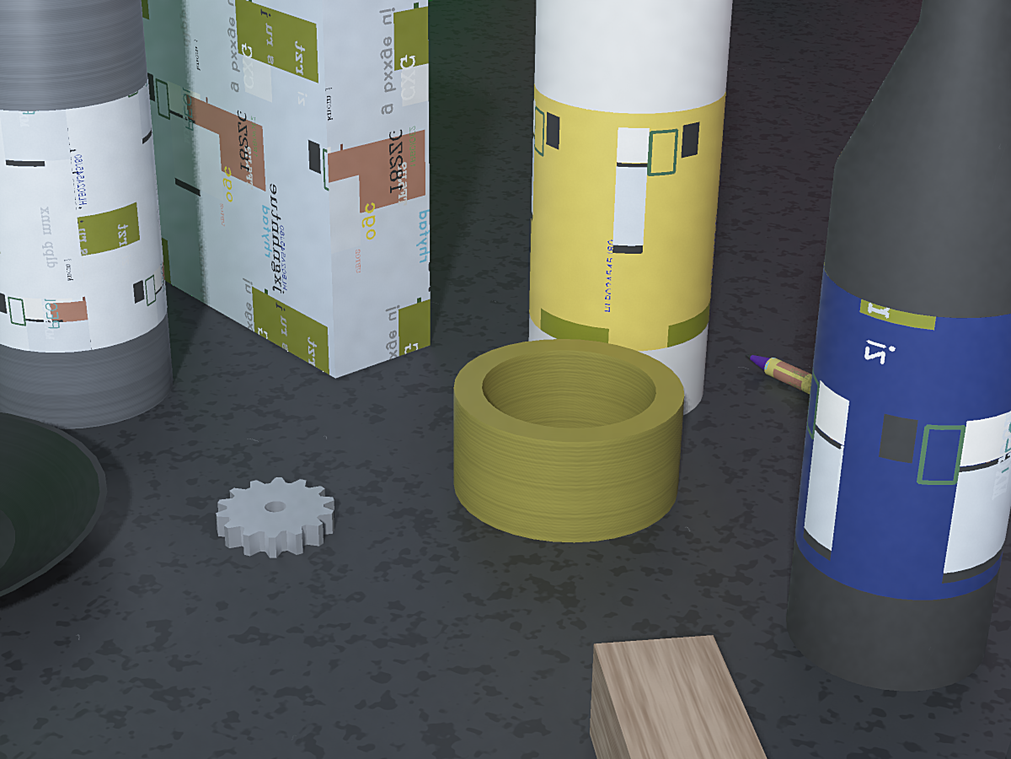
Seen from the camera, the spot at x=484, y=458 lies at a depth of 694 mm.
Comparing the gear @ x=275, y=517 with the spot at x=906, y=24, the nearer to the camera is the gear @ x=275, y=517.
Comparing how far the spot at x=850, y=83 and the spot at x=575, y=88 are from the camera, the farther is the spot at x=850, y=83.
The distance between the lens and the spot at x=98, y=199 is 737 mm.
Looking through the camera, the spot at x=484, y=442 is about 691 mm away.
